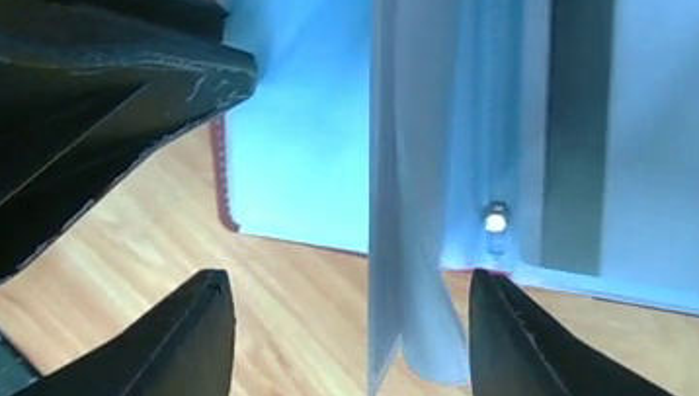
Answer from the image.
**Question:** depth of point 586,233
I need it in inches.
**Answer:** 7.1 inches.

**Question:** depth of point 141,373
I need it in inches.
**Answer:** 3.7 inches.

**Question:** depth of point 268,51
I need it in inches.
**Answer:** 8.0 inches.

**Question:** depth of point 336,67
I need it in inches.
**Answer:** 7.7 inches.

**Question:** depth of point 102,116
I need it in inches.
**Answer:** 6.5 inches.

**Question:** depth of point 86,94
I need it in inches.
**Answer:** 6.4 inches.

